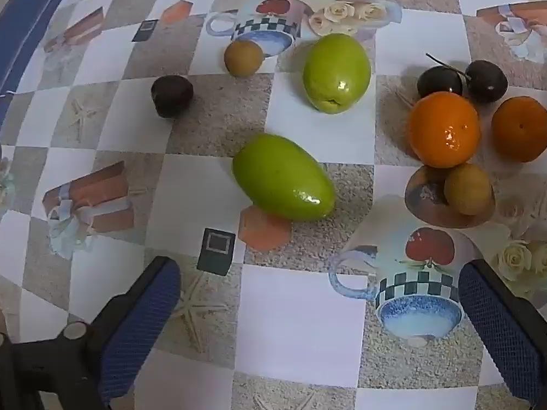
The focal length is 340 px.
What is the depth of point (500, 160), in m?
0.18
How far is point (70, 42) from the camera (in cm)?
26.8
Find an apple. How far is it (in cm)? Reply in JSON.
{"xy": [336, 76], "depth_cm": 17.4}
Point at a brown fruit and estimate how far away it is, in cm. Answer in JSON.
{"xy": [242, 56], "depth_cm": 20.1}
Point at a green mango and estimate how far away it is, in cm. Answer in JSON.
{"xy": [272, 169], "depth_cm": 15.6}
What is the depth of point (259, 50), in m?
0.21
